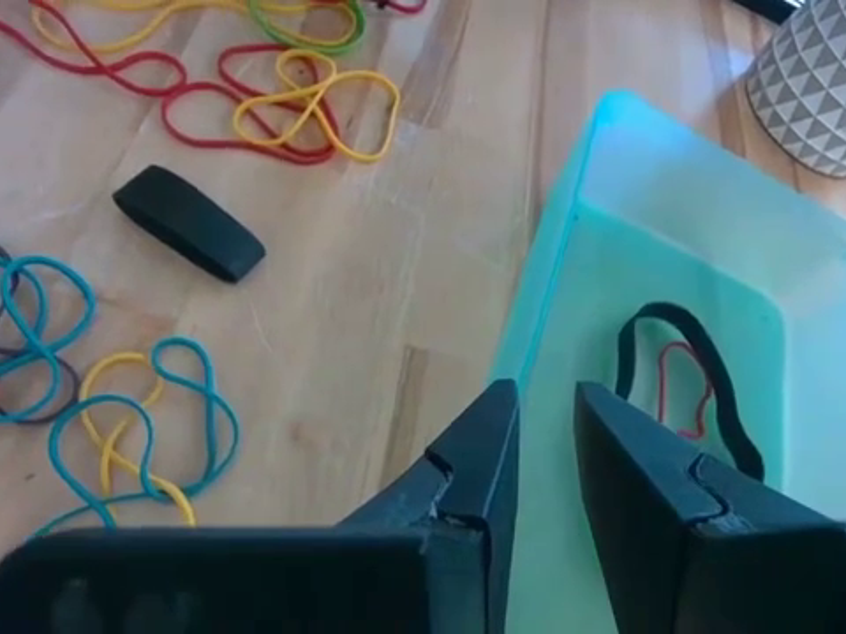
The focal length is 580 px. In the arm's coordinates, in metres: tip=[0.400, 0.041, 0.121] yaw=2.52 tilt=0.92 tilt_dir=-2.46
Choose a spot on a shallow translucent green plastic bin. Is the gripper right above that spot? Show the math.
Shallow translucent green plastic bin: pixel (674, 228)
Going straight down, the gripper lands at: (417, 522)
Error right in the picture: about 0.139 m
Error up in the picture: about 0.172 m
Picture right, in the arm's axes = (cos(yaw), sin(yaw)) = (cos(2.52), sin(2.52)) = (-0.813, 0.582)
Picture up, in the arm's axes = (-sin(yaw), cos(yaw)) = (-0.582, -0.813)
Move = error right * picture right + error up * picture up = 0.139 * (-0.813, 0.582) + 0.172 * (-0.582, -0.813) = (-0.213, -0.059) m
Target = tip + move = (0.400, 0.041) + (-0.213, -0.059) = (0.187, -0.018) m
Distance to move = sqrt((-0.213)^2 + (-0.059)^2) = 0.221 m
Lined up (within 0.02 m)? 0.221 >= 0.02, so no
